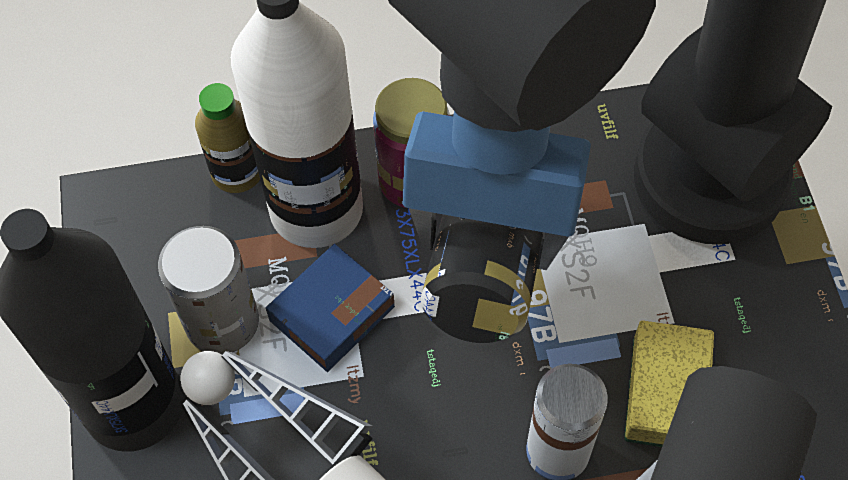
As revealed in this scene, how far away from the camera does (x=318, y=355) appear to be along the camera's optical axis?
1042 mm

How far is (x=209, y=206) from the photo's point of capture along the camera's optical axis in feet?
3.75

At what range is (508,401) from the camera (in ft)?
3.44

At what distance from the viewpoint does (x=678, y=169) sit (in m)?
1.10

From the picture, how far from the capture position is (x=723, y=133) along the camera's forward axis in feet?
3.28

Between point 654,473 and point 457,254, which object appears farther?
point 457,254

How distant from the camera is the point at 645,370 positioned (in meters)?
1.02

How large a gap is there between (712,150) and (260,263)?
413mm

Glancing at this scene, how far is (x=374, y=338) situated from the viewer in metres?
1.08

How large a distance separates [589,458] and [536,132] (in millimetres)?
362

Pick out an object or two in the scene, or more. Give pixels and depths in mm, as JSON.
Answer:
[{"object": "bottle", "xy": [225, 140], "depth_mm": 1075}, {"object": "ball", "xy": [207, 378], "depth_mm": 887}]

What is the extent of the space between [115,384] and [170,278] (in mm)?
102

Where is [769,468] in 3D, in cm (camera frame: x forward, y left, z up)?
(59.9, -16.9, -11.2)

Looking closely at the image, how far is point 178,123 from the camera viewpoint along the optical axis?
2162 millimetres

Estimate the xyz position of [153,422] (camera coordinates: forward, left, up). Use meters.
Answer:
(1.002, 0.222, -0.150)

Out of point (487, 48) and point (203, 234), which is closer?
point (487, 48)

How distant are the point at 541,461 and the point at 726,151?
295 mm

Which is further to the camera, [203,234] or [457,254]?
[203,234]
